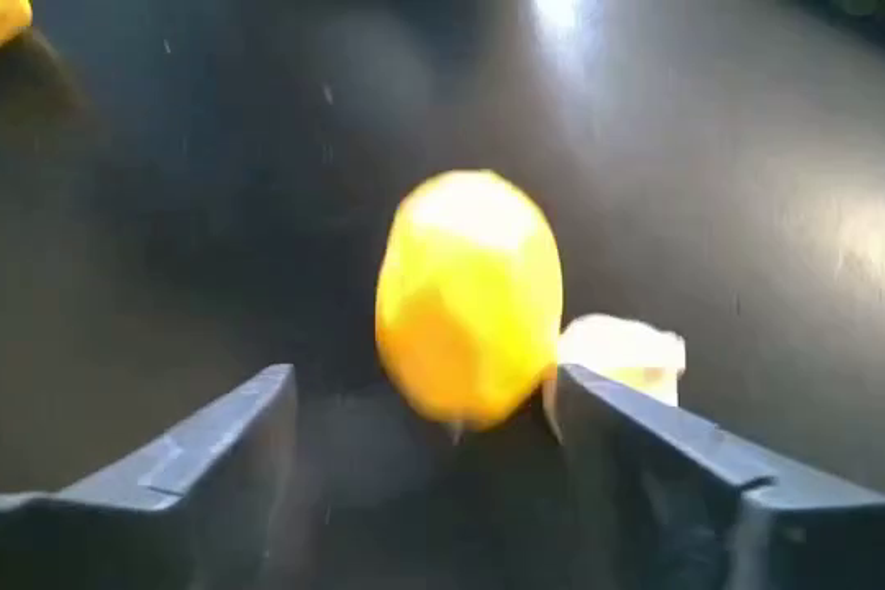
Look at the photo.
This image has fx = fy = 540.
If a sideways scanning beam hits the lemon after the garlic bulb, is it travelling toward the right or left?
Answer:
left
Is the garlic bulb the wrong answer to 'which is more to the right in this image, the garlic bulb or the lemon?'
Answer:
no
